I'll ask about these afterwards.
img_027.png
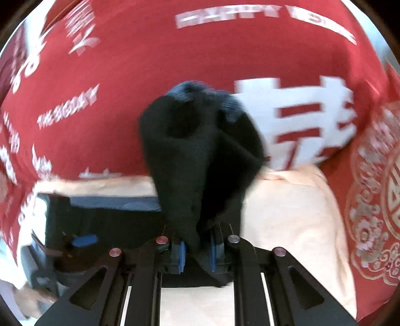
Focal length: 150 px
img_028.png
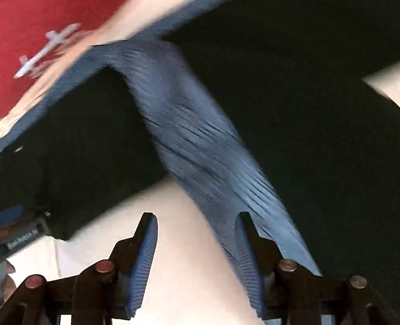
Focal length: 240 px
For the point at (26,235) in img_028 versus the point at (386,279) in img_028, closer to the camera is the point at (386,279) in img_028.
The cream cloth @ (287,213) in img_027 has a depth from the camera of 24.3 centimeters.
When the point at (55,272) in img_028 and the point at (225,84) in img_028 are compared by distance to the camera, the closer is the point at (225,84) in img_028.
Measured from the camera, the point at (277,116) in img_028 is 16.2 centimeters away.
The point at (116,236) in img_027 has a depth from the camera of 26.5 centimeters.
